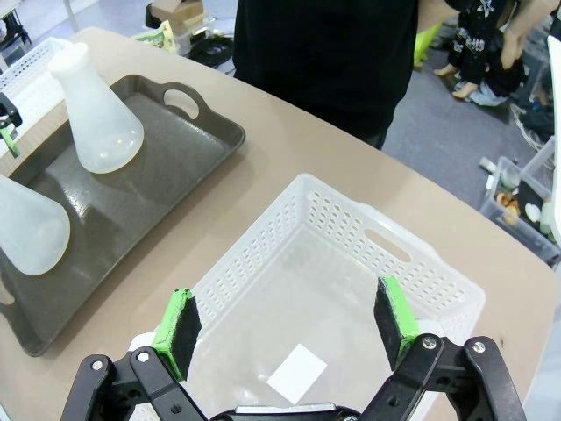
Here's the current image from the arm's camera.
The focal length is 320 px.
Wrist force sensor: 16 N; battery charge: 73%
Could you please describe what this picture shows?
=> A two-fingered gripper is positioned above a white perforated basket containing a small white label, beside a dark tray holding two translucent flasks on a beige table, with a person in dark clothing standing behind it.
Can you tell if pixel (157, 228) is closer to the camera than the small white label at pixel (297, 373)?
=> Nope.
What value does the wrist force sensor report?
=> 16 N
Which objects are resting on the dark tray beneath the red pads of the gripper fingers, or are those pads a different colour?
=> The gripper pads are green, not red.
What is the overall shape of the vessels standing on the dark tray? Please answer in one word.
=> Conical
